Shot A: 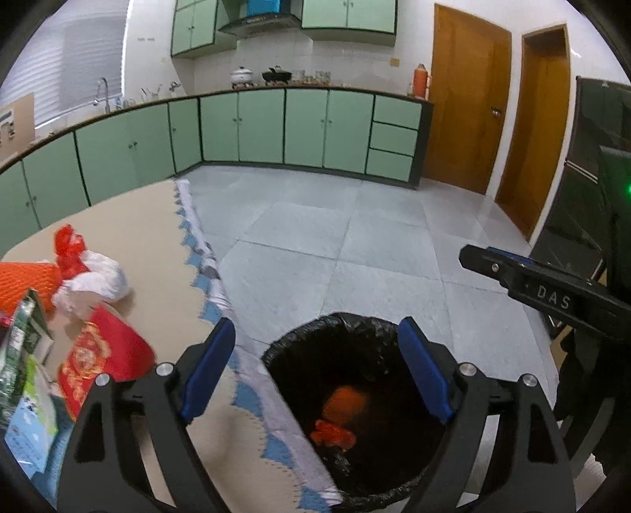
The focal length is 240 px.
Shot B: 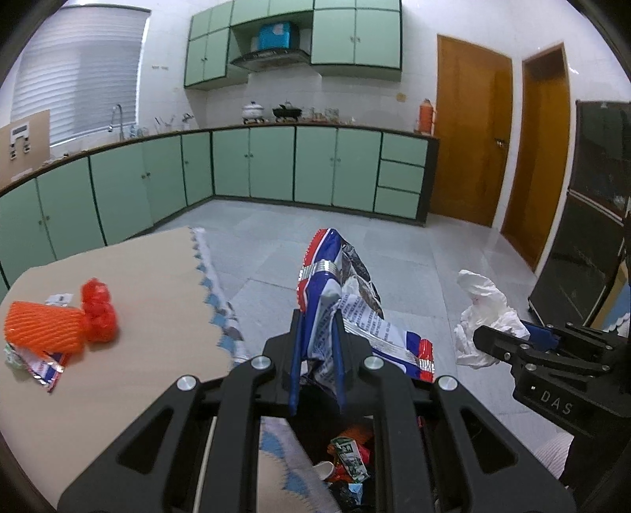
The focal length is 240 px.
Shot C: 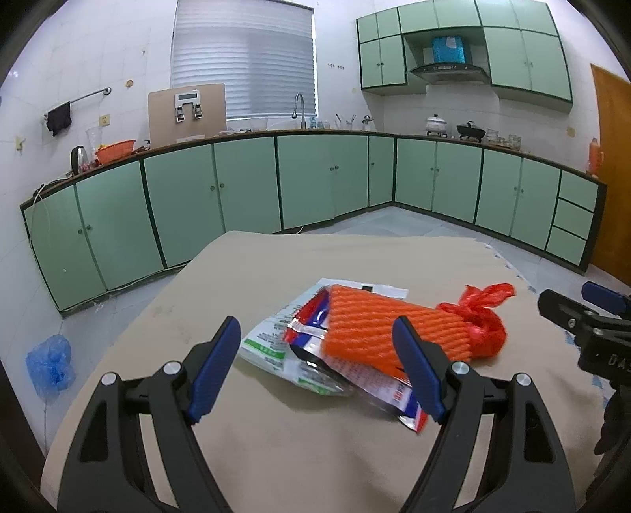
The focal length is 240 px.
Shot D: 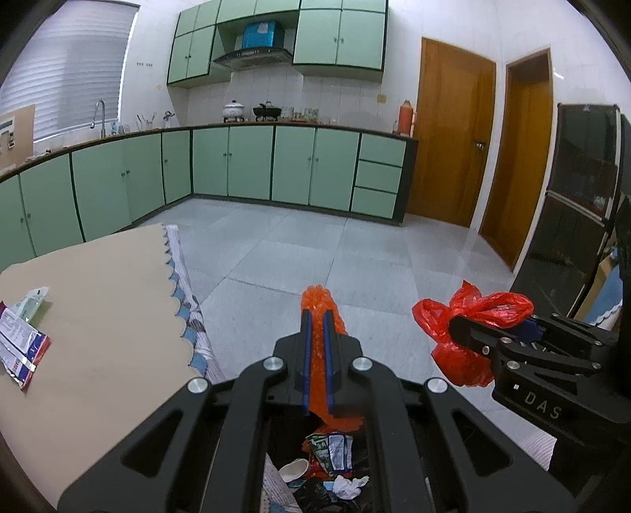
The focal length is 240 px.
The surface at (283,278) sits 1.21 meters from the camera.
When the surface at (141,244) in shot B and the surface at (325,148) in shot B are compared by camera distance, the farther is the surface at (325,148) in shot B.
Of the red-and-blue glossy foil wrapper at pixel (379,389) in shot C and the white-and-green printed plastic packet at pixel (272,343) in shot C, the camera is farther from the white-and-green printed plastic packet.
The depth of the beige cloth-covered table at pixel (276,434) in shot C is 0.14 meters.
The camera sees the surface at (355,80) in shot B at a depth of 1.95 meters.
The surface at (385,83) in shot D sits 1.90 meters from the camera.
